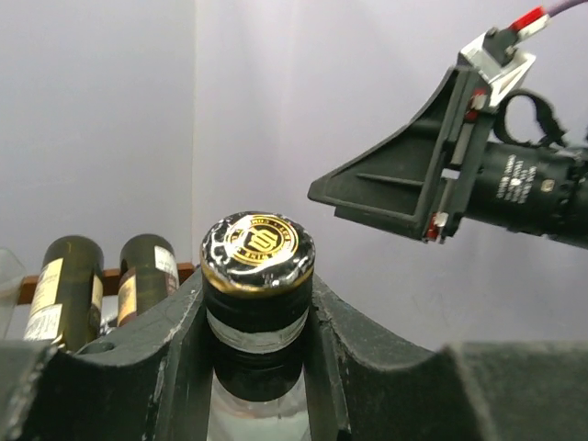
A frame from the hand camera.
Compute the norm of the vector from the surface at 420,74 to the surface at 478,333. (Unit: m) Answer in JSON.
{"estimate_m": 0.395}
How far back is the surface at 358,96 relative to the surface at 455,48, as seen by the camera in m? Answer in JSON.
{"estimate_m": 0.091}
how far apart the surface at 89,194 and the surface at 368,107
(Unit: m) Answer in JSON.
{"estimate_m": 0.513}
distance from camera to the surface at 89,194 in m? Answer in JSON.
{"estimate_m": 0.704}
Depth reading at the surface at 368,107 in m? Answer in JSON.
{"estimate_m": 0.619}
